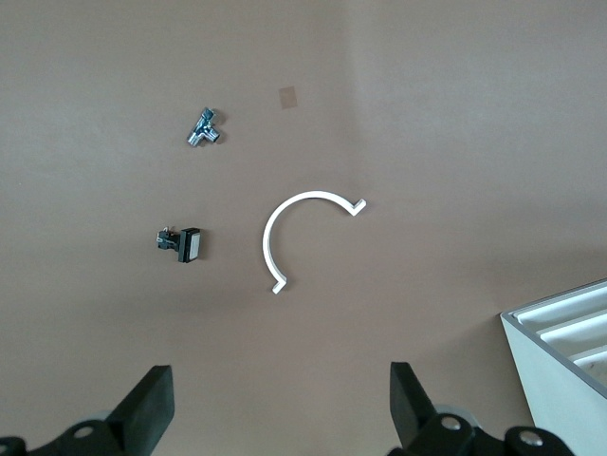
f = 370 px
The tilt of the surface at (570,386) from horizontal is 89 deg.
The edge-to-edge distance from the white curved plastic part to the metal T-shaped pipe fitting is 13.5cm.
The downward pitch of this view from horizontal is 80 deg.
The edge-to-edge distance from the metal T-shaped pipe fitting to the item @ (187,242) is 12.5cm.
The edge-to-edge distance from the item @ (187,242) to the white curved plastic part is 9.9cm.
